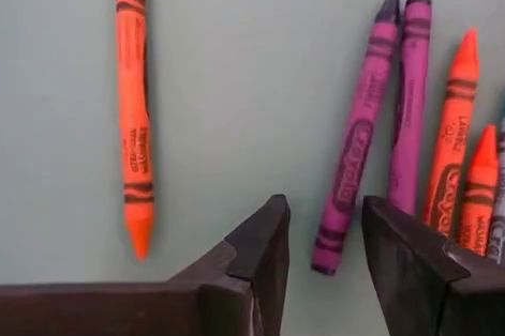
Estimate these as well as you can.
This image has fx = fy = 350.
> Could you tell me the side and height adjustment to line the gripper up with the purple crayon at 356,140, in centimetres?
1.0 right, 2.1 up
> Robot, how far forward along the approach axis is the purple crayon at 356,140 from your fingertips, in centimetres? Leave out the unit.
0.8
